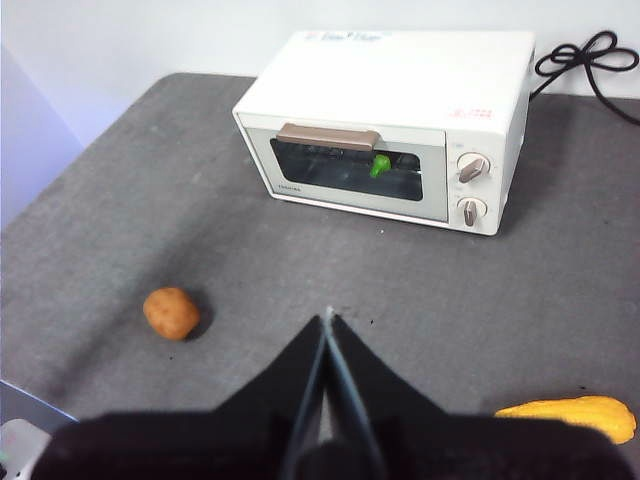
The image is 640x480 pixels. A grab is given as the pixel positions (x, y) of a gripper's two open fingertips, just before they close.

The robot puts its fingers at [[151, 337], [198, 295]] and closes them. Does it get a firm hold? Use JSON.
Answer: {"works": true}

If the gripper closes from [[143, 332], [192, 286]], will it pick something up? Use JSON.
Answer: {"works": true}

